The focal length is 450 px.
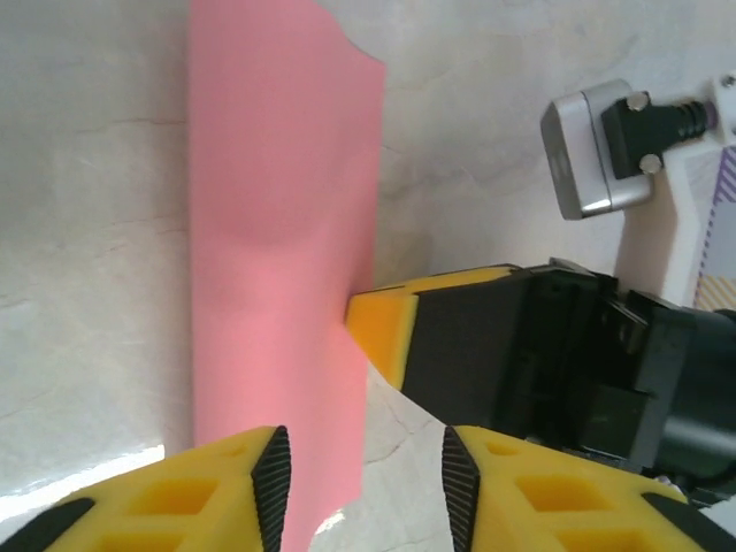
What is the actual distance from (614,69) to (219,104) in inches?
10.48

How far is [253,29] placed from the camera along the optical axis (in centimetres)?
13.9

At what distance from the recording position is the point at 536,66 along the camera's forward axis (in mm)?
233

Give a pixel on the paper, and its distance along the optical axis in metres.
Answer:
(276, 230), 0.155 metres

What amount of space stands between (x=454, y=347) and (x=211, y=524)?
0.106 metres

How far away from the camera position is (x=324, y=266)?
0.564ft

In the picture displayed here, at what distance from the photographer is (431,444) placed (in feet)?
0.790

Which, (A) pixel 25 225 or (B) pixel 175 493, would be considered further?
(A) pixel 25 225

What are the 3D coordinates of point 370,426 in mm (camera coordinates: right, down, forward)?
(4, 69, 208)

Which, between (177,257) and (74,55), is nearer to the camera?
(74,55)

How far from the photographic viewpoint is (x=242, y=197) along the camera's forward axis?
5.76 inches

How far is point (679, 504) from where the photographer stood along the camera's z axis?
0.061 meters

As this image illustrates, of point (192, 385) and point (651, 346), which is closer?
point (651, 346)

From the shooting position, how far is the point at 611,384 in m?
0.124

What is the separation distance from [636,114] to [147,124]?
0.466 ft

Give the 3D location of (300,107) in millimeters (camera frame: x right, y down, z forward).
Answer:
(-21, -58, 153)

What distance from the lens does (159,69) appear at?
0.125 metres

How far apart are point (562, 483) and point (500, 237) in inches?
7.33
